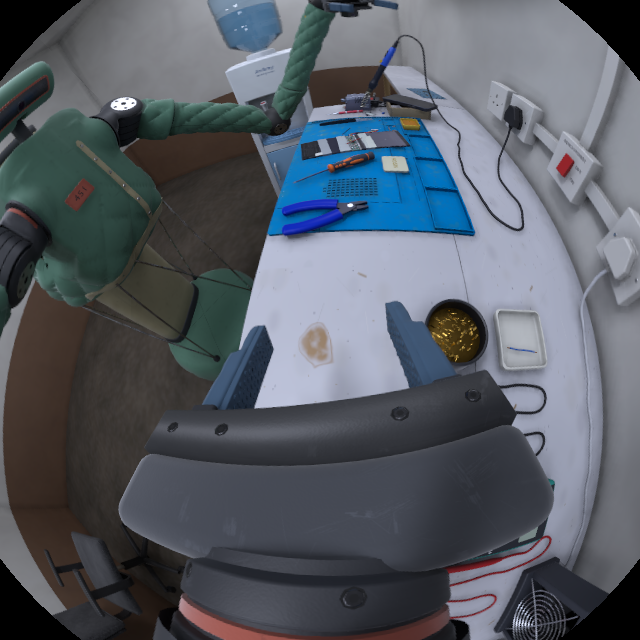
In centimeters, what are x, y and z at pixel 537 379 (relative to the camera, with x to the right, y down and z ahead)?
(24.8, 6.8, 18.9)

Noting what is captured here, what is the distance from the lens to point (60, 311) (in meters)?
1.23

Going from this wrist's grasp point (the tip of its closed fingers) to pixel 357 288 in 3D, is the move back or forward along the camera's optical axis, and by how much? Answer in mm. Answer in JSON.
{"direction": "forward", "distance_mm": 121}

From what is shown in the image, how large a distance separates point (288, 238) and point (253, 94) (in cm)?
94.5

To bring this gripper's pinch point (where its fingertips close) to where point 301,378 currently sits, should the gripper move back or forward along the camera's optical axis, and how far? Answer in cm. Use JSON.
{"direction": "forward", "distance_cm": 9.3}

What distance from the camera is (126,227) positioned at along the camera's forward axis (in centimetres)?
39.7

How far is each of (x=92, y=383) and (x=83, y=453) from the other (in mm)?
616

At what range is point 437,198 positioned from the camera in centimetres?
30.7

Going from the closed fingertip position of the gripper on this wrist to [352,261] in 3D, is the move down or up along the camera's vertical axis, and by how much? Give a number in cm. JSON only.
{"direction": "up", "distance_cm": 7.7}

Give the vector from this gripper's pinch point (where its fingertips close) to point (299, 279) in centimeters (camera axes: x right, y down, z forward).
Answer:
(-2.9, -5.5, 14.1)

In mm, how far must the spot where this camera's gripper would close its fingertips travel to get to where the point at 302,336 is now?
114

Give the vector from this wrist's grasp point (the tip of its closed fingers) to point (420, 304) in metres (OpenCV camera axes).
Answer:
(0.108, -0.022, 0.099)

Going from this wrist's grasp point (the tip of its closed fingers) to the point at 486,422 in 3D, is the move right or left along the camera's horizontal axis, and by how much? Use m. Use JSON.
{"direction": "right", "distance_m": 0.035}

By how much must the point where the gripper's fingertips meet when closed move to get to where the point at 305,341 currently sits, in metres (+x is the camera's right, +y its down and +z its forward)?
(-0.020, 0.019, 0.108)

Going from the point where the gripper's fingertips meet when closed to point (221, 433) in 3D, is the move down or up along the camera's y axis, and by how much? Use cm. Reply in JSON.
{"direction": "down", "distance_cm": 2.8}

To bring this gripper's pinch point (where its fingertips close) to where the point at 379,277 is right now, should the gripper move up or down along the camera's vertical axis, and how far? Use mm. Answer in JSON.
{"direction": "up", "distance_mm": 55}

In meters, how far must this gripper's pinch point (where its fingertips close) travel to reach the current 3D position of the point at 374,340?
0.11

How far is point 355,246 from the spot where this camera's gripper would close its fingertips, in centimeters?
18.1

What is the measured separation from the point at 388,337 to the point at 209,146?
2.65 m

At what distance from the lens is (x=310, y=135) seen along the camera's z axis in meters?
0.45
